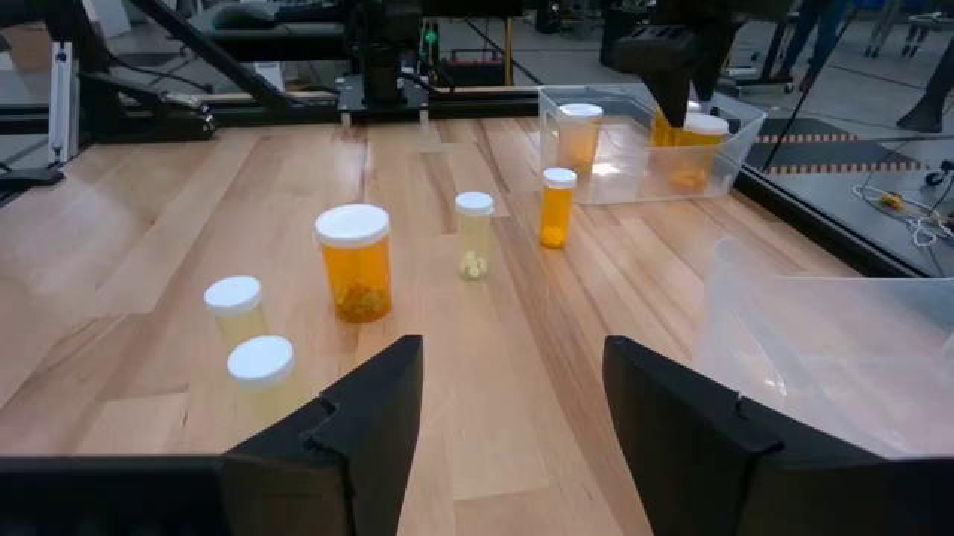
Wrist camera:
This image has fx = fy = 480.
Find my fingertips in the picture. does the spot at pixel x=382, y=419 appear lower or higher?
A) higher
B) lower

B

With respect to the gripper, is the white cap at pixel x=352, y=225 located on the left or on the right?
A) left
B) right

A

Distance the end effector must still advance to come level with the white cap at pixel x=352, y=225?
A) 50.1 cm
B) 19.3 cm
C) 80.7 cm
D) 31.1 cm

B

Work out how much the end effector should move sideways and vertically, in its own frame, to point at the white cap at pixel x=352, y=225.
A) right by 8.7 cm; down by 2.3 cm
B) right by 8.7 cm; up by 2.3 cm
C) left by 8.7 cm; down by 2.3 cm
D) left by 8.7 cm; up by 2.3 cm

C

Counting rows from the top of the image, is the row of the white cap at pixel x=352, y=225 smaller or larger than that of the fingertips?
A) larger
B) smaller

B

